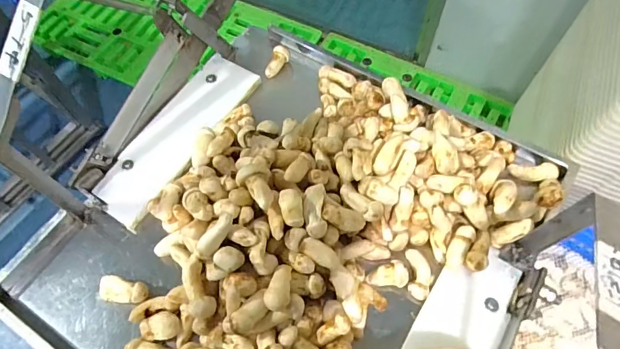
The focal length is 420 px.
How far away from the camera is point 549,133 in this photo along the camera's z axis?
3.276 feet

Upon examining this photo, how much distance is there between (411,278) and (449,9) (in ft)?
3.840

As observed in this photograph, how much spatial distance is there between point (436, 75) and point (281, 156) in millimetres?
1178

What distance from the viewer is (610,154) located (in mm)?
808

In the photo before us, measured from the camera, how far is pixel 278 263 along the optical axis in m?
0.514

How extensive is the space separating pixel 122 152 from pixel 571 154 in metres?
0.852

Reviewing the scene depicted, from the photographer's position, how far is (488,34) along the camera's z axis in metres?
1.423

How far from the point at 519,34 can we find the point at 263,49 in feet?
3.283

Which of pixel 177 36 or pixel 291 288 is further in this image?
pixel 177 36

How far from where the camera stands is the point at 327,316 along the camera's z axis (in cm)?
51.5

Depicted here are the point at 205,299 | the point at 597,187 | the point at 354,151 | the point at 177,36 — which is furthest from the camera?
the point at 597,187

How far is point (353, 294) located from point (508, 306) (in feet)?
0.645

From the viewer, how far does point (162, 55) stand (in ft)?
2.040

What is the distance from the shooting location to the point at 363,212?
0.533 m

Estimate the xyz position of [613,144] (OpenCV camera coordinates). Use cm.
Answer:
(56.3, -5.6, 78.4)

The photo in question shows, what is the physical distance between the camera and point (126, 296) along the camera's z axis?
0.540 m

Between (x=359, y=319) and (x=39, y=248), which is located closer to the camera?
(x=359, y=319)

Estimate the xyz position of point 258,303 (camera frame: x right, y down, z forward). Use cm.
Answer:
(-5.8, 14.5, 47.7)

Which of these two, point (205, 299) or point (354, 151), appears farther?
point (354, 151)

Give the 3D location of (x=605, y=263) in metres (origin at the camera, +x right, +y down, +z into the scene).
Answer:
(0.225, 0.068, 0.322)

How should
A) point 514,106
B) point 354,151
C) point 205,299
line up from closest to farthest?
point 205,299, point 354,151, point 514,106

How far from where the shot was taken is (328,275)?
51.9 cm
